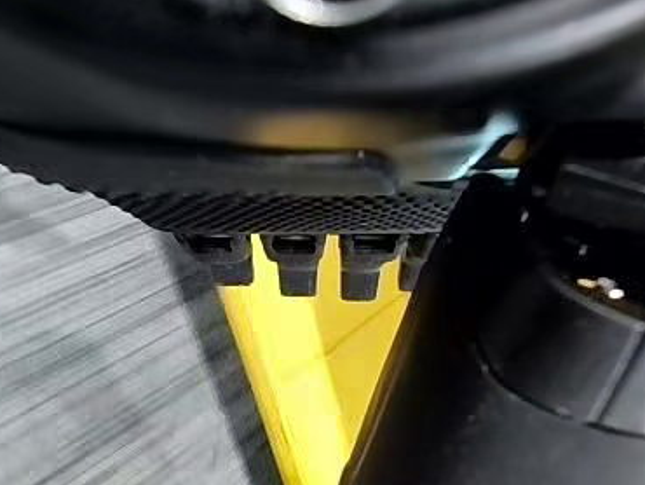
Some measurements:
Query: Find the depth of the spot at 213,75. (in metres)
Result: Roughly 0.055 m from the viewpoint.
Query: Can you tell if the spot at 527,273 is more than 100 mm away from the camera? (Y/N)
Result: N
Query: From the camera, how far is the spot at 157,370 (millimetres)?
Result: I'd estimate 749 mm.
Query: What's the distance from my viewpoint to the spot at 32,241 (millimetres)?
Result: It's about 637 mm away.
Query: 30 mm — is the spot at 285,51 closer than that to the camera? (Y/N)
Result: N
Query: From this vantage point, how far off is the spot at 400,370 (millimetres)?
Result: Roughly 67 mm from the viewpoint.
